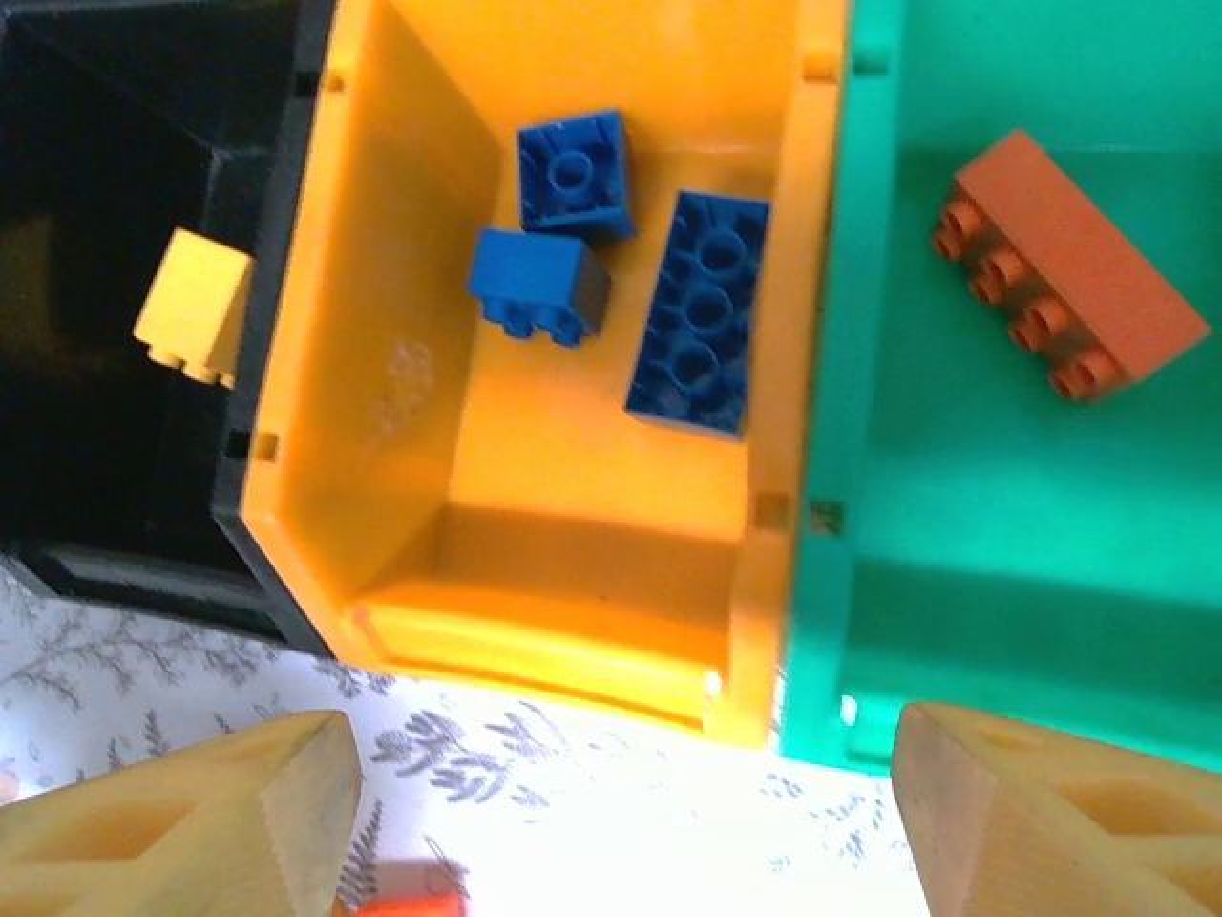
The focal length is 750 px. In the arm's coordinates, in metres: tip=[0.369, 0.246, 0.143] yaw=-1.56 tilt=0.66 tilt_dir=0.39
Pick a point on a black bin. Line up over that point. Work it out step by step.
Black bin: pixel (115, 480)
Spot straight below the gripper: (717, 670)
Gap right in the picture: about -0.210 m
Gap up in the picture: about 0.057 m
Picture right, in the arm's axes = (cos(yaw), sin(yaw)) = (cos(-1.56), sin(-1.56)) = (0.011, -1.000)
Picture up, in the arm's axes = (-sin(yaw), cos(yaw)) = (1.000, 0.011)
Move = gap right * picture right + gap up * picture up = -0.210 * (0.011, -1.000) + 0.057 * (1.000, 0.011) = (0.055, 0.211) m
Goal = tip + move = (0.369, 0.246) + (0.055, 0.211) = (0.424, 0.457) m
Length of the move = sqrt(0.055^2 + 0.211^2) = 0.218 m
Lined up before moving (within 0.02 m)? 0.218 >= 0.02, so no
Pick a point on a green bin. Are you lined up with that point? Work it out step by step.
Green bin: pixel (993, 575)
Spot straight below the gripper: (717, 670)
Gap right in the picture: about 0.067 m
Gap up in the picture: about 0.019 m
Picture right, in the arm's axes = (cos(yaw), sin(yaw)) = (cos(-1.56), sin(-1.56)) = (0.011, -1.000)
Picture up, in the arm's axes = (-sin(yaw), cos(yaw)) = (1.000, 0.011)
Move = gap right * picture right + gap up * picture up = 0.067 * (0.011, -1.000) + 0.019 * (1.000, 0.011) = (0.020, -0.067) m
Goal = tip + move = (0.369, 0.246) + (0.020, -0.067) = (0.389, 0.179) m
Length of the move = sqrt(0.020^2 + (-0.067)^2) = 0.070 m
Lined up (within 0.02 m)? 0.070 >= 0.02, so no
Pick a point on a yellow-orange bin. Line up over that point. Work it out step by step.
Yellow-orange bin: pixel (556, 619)
Spot straight below the gripper: (717, 670)
Gap right in the picture: about -0.042 m
Gap up in the picture: about 0.010 m
Picture right, in the arm's axes = (cos(yaw), sin(yaw)) = (cos(-1.56), sin(-1.56)) = (0.011, -1.000)
Picture up, in the arm's axes = (-sin(yaw), cos(yaw)) = (1.000, 0.011)
Move = gap right * picture right + gap up * picture up = -0.042 * (0.011, -1.000) + 0.010 * (1.000, 0.011) = (0.010, 0.042) m
Goal = tip + move = (0.369, 0.246) + (0.010, 0.042) = (0.379, 0.288) m
Length of the move = sqrt(0.010^2 + 0.042^2) = 0.043 m
Lined up before moving (within 0.02 m)? 0.043 >= 0.02, so no
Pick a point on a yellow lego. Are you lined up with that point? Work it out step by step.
Yellow lego: pixel (193, 308)
Spot straight below the gripper: (717, 670)
Gap right in the picture: about -0.164 m
Gap up in the picture: about 0.108 m
Picture right, in the arm's axes = (cos(yaw), sin(yaw)) = (cos(-1.56), sin(-1.56)) = (0.011, -1.000)
Picture up, in the arm's axes = (-sin(yaw), cos(yaw)) = (1.000, 0.011)
Move = gap right * picture right + gap up * picture up = -0.164 * (0.011, -1.000) + 0.108 * (1.000, 0.011) = (0.106, 0.165) m
Goal = tip + move = (0.369, 0.246) + (0.106, 0.165) = (0.475, 0.411) m
Length of the move = sqrt(0.106^2 + 0.165^2) = 0.196 m
Lined up (within 0.02 m)? 0.196 >= 0.02, so no
